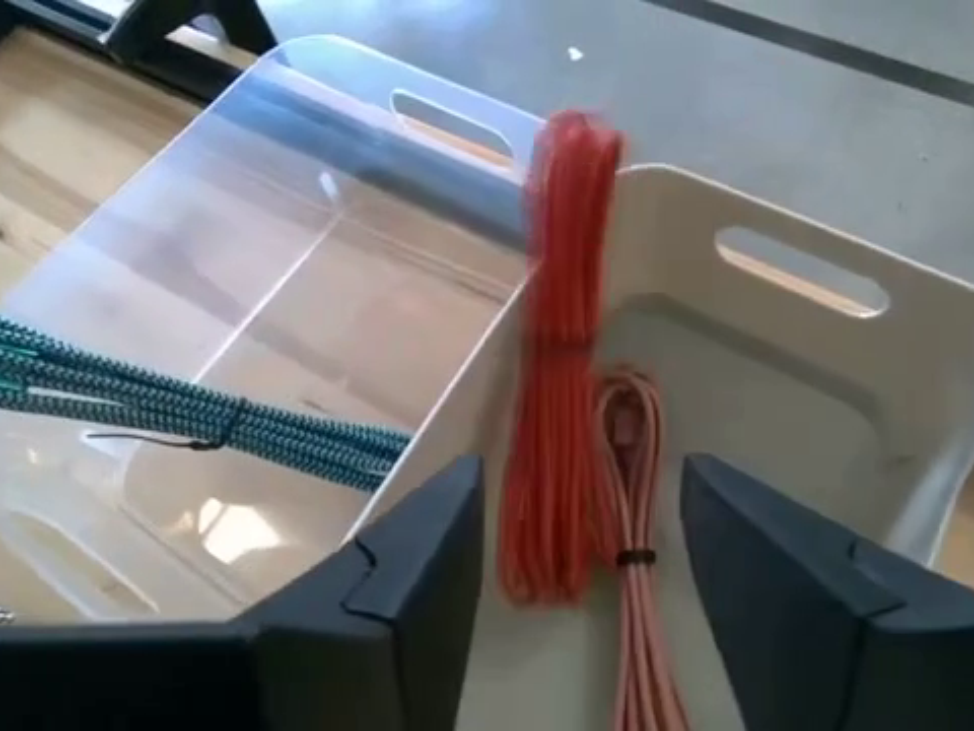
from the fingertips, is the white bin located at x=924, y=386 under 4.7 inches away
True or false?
False
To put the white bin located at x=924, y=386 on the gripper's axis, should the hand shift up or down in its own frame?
Down
